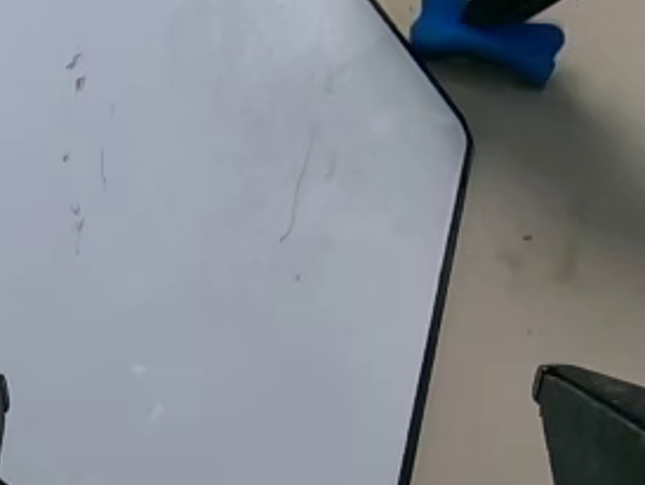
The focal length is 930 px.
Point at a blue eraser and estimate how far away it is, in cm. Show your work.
Pixel: (486, 41)
Opposite edges: (417, 15), (554, 66)
Span in the image = sqrt((554 - 417)**2 + (66 - 15)**2) = 146 px
Real span ~ 6.9 cm
Depth = focal length * real span / span in the image = 930 * 6.9 / 146 = 44.0 cm
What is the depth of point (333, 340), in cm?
27.4
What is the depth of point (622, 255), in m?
0.360
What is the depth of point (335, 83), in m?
0.333
